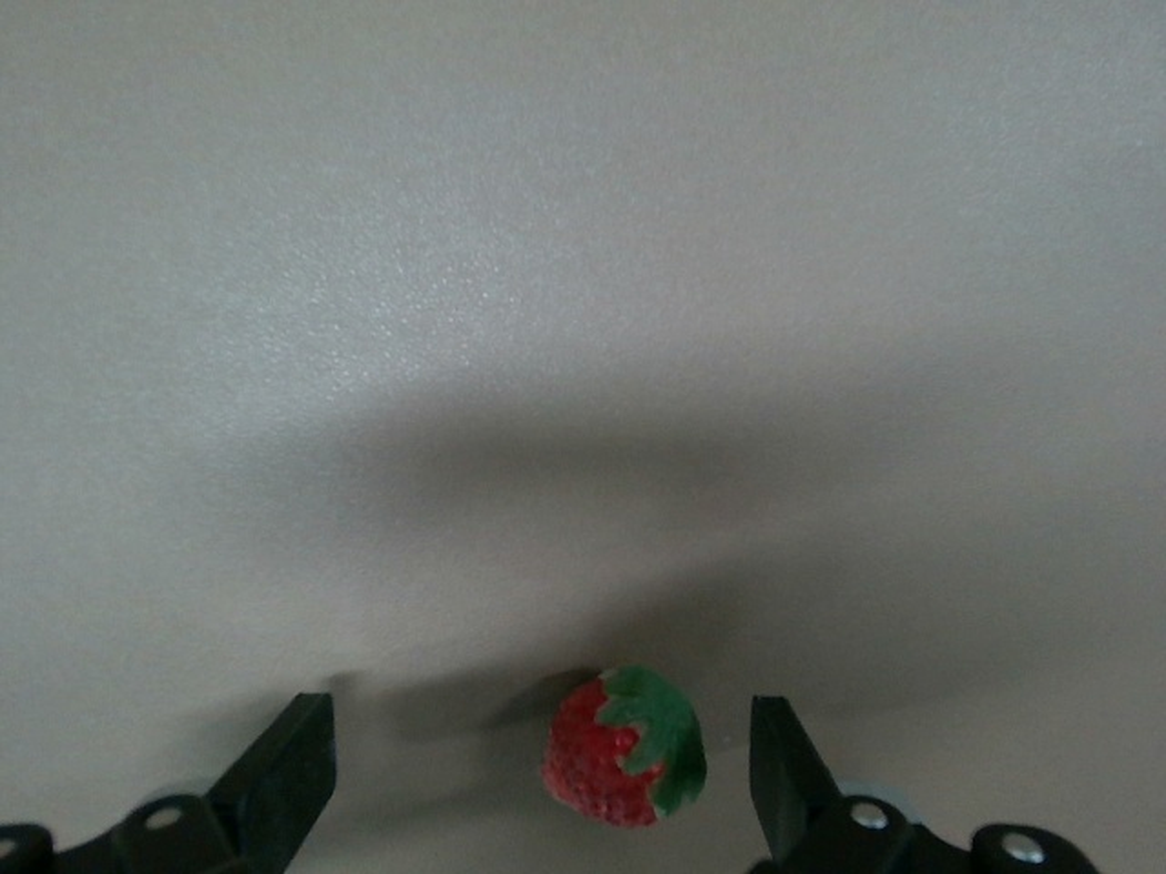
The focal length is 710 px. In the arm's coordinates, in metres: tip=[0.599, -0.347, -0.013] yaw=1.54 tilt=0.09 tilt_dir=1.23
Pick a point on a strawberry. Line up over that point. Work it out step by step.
Strawberry: pixel (625, 751)
Going straight down, the gripper lands at: (544, 711)
Gap right in the picture ~ 0.015 m
Gap up in the picture ~ 0.007 m (as if seen from straight overhead; perspective puts the point's pixel below the landing spot)
Picture right, in the arm's axes = (cos(yaw), sin(yaw)) = (cos(1.54), sin(1.54)) = (0.031, 1.000)
Picture up, in the arm's axes = (-sin(yaw), cos(yaw)) = (-1.000, 0.031)
Move = gap right * picture right + gap up * picture up = 0.015 * (0.031, 1.000) + 0.007 * (-1.000, 0.031) = (-0.007, 0.015) m
Target = tip + move = (0.599, -0.347) + (-0.007, 0.015) = (0.592, -0.332) m
Length of the move = sqrt((-0.007)**2 + 0.015**2) = 0.017 m
Already lined up (within 0.02 m)? 0.017 < 0.02, so yes
